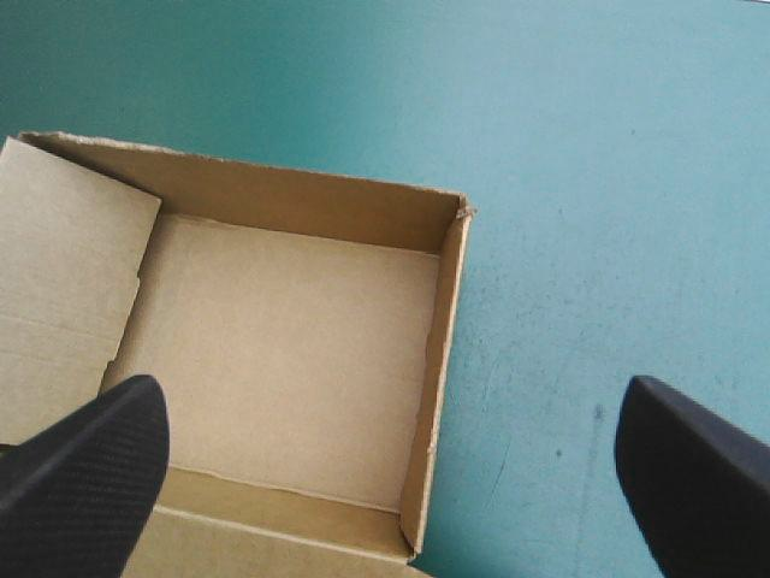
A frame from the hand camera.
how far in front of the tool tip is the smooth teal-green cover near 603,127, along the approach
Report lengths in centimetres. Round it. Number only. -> 36
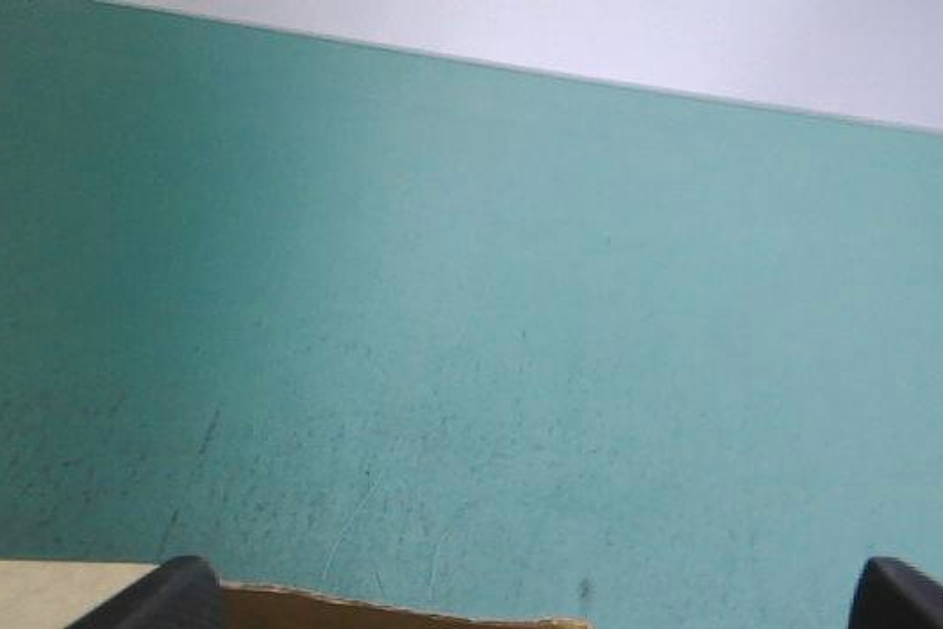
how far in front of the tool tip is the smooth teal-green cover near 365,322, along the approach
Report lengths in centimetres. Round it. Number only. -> 35
